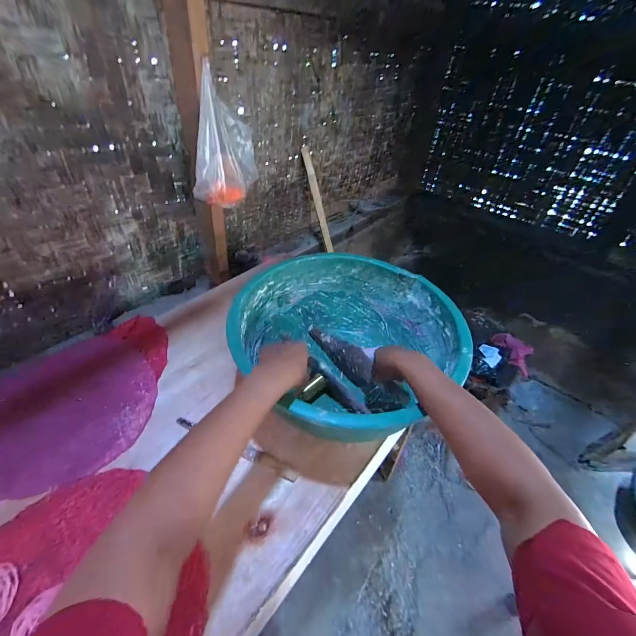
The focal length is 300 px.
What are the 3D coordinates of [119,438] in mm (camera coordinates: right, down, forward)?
(-382, 232, 580)

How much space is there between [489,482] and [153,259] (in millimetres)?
994

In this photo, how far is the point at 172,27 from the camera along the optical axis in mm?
670

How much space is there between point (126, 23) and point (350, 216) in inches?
43.24

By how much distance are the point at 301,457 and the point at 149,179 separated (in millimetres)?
807

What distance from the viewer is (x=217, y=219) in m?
0.910

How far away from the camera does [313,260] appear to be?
0.724 meters

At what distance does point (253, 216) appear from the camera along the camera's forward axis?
113.9cm

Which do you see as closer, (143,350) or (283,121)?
(143,350)

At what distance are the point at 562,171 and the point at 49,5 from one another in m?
1.963

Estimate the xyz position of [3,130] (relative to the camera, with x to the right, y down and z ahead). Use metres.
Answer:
(-0.590, -0.352, 0.565)

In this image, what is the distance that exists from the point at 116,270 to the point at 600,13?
2.089 metres

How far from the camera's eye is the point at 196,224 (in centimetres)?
97.0

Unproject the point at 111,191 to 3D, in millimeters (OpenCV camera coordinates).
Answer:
(-522, -319, 762)

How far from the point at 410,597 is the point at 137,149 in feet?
5.761

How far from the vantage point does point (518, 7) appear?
4.454ft

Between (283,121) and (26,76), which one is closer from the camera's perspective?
(26,76)

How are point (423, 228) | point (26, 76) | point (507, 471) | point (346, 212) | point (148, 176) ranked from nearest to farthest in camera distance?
1. point (507, 471)
2. point (26, 76)
3. point (148, 176)
4. point (346, 212)
5. point (423, 228)

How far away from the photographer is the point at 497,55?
4.720ft

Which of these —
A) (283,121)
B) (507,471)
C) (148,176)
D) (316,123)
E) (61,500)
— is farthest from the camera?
(316,123)

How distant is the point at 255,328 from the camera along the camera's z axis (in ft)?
2.181

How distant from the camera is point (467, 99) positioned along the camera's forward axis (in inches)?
62.56

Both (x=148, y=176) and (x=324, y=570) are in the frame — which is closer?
(x=148, y=176)
